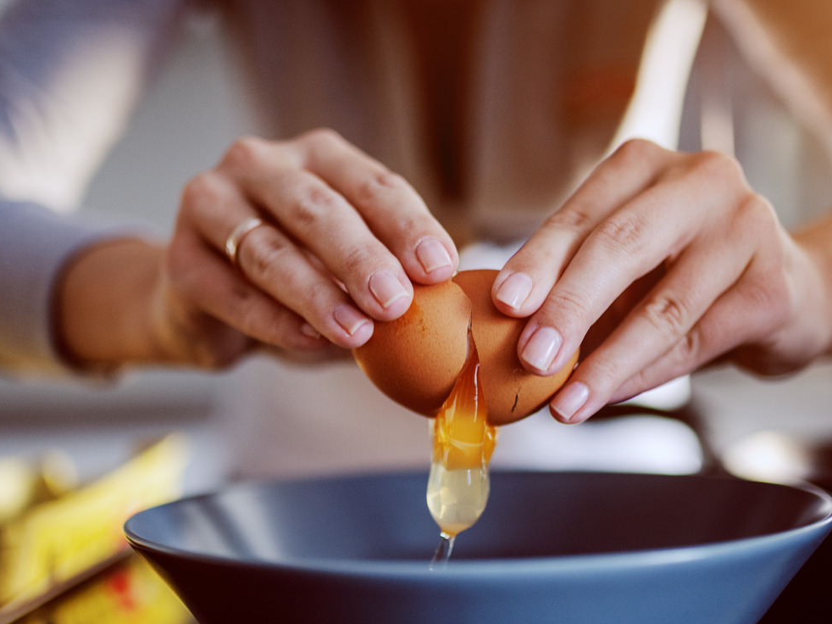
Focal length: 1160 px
- the brown eggshell at pixel (502, 355) len: 4.9cm
- estimated 3D distance, the blue ceramic bowl at pixel (496, 592) to the brown eggshell at pixel (502, 355): 11.5cm
